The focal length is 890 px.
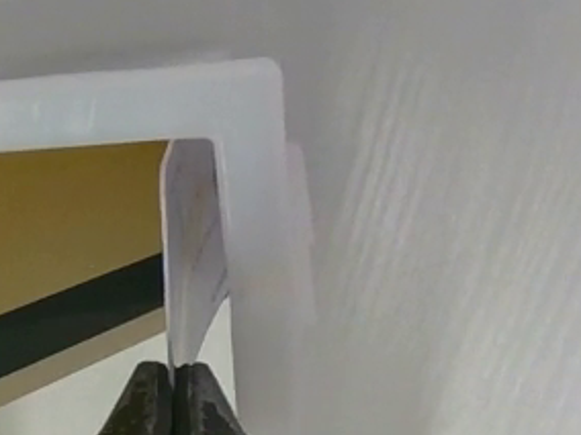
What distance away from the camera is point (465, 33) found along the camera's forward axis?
8.05 inches

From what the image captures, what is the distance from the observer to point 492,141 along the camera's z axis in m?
0.214

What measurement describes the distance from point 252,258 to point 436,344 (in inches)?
3.76

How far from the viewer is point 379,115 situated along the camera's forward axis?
0.210 meters

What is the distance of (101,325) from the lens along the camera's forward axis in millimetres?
182

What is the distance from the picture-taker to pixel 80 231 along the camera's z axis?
174mm

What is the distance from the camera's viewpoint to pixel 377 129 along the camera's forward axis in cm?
21.2

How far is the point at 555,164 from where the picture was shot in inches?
8.51

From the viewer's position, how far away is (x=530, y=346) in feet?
0.766

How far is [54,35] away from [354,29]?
0.068 metres

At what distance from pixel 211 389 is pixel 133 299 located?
0.206 ft

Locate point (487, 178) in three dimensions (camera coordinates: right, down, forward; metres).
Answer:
(0.046, -0.009, 0.217)

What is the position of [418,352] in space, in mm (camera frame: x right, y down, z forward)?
(32, 35, 233)

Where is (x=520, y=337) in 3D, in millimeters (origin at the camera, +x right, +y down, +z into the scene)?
(58, 31, 232)

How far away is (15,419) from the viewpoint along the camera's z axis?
0.236 meters

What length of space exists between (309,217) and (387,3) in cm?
5.3
